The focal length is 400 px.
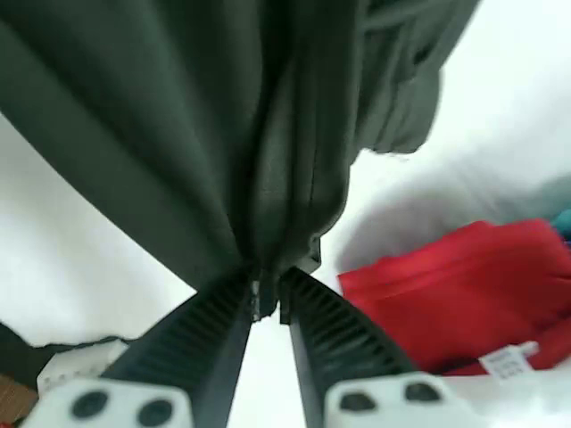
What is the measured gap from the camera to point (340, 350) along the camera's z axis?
9.1 cm

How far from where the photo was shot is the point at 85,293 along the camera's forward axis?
232 millimetres

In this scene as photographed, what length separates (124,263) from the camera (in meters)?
0.223

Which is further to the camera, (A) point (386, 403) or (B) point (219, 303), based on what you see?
(B) point (219, 303)

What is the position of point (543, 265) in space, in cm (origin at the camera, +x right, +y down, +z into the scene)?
(9.9, 2.0, 16.1)

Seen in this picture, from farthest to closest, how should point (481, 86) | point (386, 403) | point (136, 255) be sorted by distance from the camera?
1. point (136, 255)
2. point (481, 86)
3. point (386, 403)

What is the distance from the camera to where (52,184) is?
0.673 feet

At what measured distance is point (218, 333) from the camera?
0.097m

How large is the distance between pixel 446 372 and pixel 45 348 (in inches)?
9.15

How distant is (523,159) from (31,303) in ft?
0.906

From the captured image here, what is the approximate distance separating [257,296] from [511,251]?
0.108 metres

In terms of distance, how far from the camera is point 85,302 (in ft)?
0.769

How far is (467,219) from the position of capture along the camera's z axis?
203 millimetres

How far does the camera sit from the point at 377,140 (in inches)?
7.04

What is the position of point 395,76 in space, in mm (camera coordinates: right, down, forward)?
(41, -57, 165)

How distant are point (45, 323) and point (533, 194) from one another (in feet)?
0.915

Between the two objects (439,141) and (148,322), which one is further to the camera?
(148,322)
